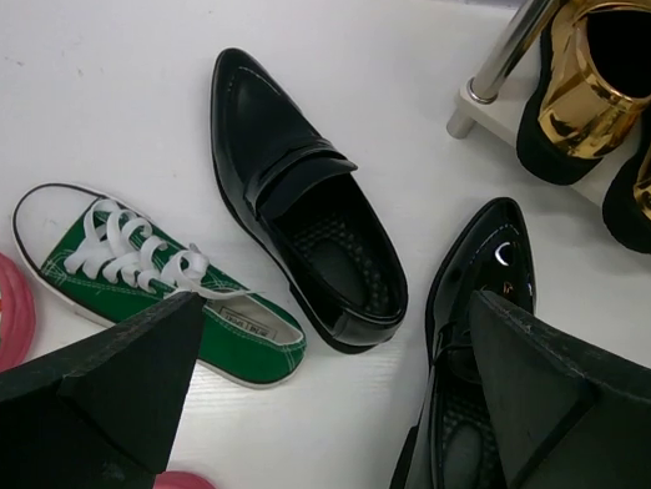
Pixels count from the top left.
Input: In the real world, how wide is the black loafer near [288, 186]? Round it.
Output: Roughly 11 cm.
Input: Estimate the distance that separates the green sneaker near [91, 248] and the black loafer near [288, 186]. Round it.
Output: I'd say 16 cm.
